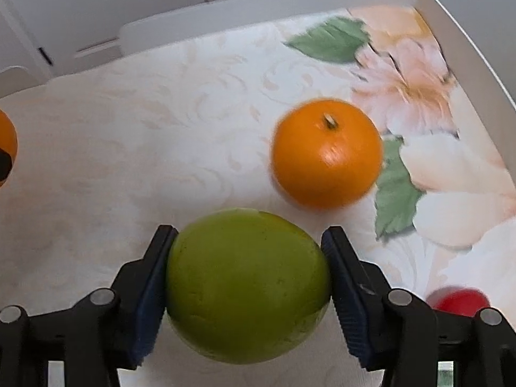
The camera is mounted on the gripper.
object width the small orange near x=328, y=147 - 6 cm
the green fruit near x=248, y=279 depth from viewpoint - 8 cm
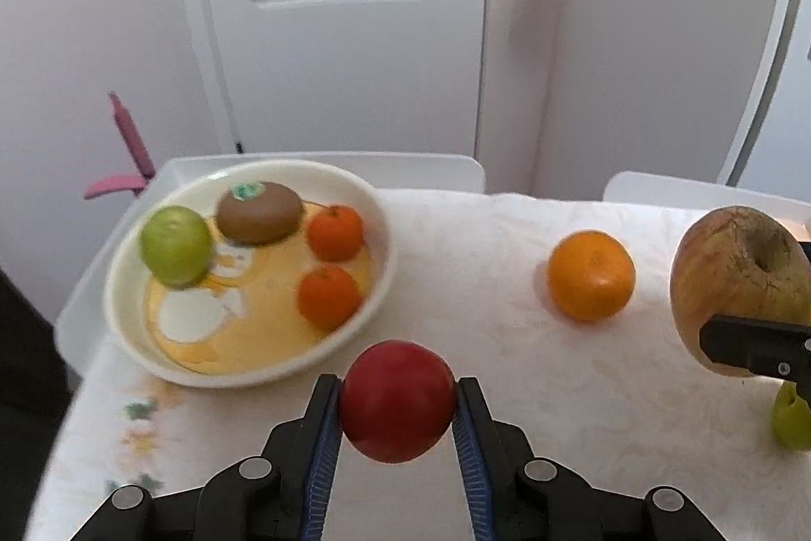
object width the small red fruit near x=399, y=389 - 3 cm
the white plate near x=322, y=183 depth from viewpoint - 32 cm
